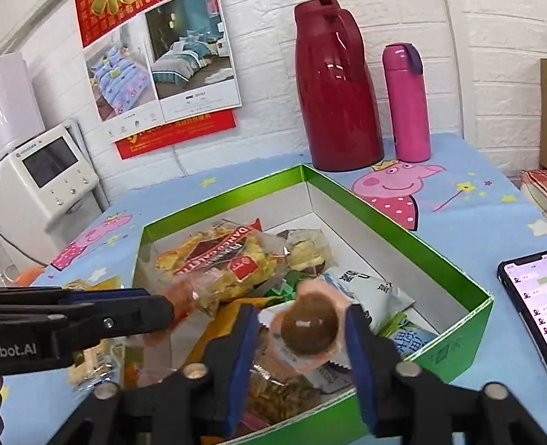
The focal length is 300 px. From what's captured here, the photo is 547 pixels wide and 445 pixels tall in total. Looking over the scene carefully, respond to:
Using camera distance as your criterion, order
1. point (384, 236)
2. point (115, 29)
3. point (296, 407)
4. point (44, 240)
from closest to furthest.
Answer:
point (296, 407), point (384, 236), point (115, 29), point (44, 240)

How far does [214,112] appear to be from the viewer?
0.62m

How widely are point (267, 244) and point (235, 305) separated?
0.06 metres

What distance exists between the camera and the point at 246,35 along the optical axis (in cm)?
53.2

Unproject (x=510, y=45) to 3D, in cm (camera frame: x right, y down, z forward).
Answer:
(47.1, -37.4, 39.5)

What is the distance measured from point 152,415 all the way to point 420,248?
178 millimetres

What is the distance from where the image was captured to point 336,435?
127 mm

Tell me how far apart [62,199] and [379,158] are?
753 millimetres

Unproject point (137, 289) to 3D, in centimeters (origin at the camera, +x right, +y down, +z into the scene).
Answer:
(-8.7, 4.1, 17.6)

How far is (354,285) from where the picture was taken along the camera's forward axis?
0.684 ft

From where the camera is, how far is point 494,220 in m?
0.27

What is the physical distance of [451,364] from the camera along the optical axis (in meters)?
0.14

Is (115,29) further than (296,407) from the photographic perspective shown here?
Yes

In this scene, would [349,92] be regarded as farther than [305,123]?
No

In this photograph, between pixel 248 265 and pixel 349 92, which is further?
pixel 349 92

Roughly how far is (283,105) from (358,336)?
578mm

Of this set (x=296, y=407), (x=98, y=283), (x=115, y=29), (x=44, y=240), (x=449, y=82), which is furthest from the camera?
(x=44, y=240)

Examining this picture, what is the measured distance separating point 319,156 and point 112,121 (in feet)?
1.77

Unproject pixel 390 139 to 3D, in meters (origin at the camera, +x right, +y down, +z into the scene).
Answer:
(0.234, -0.171, 0.570)

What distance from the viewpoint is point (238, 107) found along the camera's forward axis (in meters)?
0.62

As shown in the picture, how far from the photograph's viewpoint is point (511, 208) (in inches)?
10.94

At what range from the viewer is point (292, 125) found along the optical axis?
2.026ft

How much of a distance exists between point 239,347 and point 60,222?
0.82 metres
